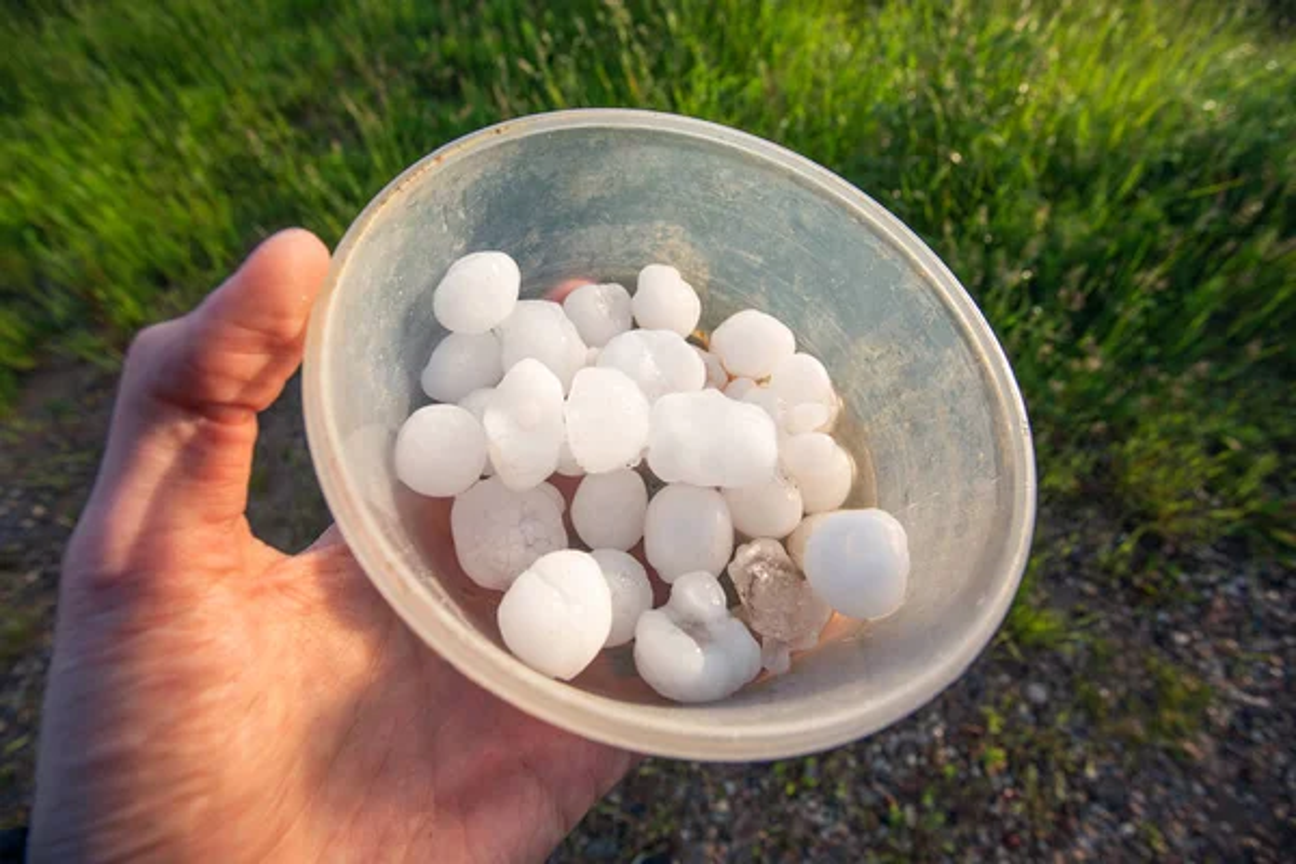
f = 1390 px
Q: How wide is the bowl rim where the fingers would close on it, in cm? Roughly is fine. Format: JSON
A: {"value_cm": 12}
Q: Identify the one closer to the camera: the white ice ball @ (525, 426) or the bowl rim. Format: JSON
A: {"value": "bowl rim"}
Q: Longest visible extent of the white ice ball @ (525, 426), in cm? Roughly is fine. Format: JSON
A: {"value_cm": 2}
